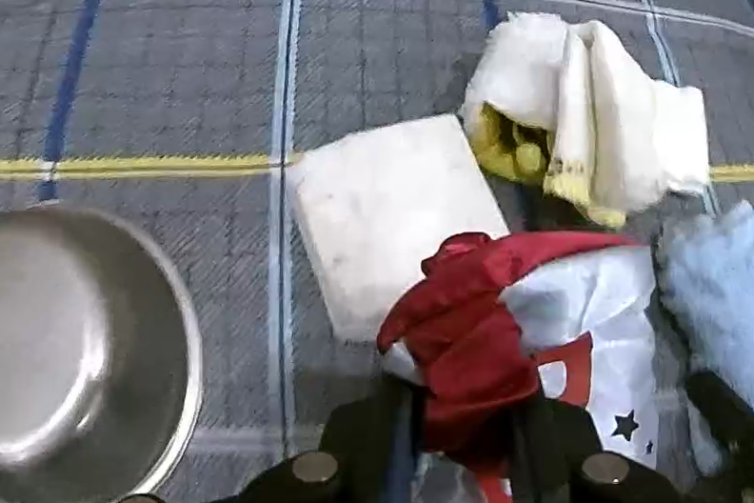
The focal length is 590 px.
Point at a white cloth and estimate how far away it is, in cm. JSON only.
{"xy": [380, 199], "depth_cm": 20.6}
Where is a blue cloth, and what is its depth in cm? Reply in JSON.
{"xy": [724, 272], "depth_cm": 22.3}
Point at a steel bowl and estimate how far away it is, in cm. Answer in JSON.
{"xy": [57, 354], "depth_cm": 14.4}
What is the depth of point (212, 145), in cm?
22.9
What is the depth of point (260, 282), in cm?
21.1
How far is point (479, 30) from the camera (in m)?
0.289
